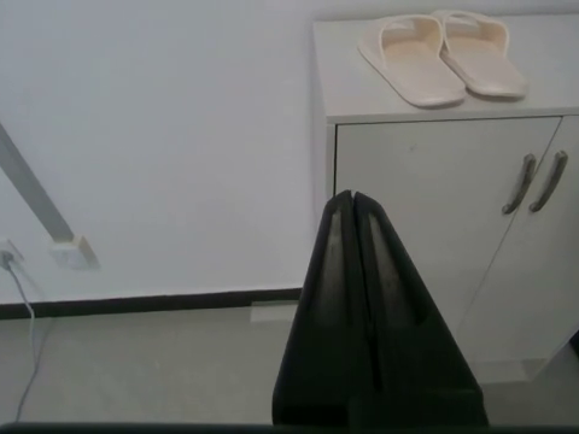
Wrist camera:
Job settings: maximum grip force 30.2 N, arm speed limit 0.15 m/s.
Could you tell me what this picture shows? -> A dark gripper points into a room with a pale wall, where a pair of light slippers sits on top of a two-door cabinet.
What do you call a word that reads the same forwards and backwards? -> A palindrome.
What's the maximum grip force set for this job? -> The maximum grip force is 30.2 N.
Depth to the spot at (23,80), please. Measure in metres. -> approx. 0.696 m
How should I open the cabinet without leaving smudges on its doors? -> Pull gently by the handles.
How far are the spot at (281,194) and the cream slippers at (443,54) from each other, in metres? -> approx. 0.472 m
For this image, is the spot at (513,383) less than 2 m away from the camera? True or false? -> true
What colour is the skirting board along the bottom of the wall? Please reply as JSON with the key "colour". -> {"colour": "black"}
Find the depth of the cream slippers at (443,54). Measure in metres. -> approx. 0.481 m
